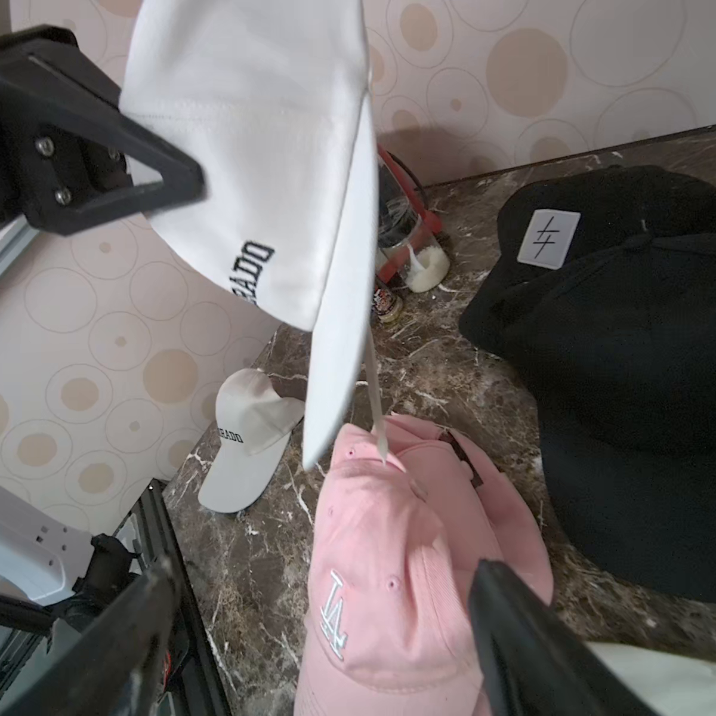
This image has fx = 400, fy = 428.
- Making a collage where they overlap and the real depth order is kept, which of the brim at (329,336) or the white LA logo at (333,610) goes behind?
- the white LA logo
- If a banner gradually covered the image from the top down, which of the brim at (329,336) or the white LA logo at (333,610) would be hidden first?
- the brim
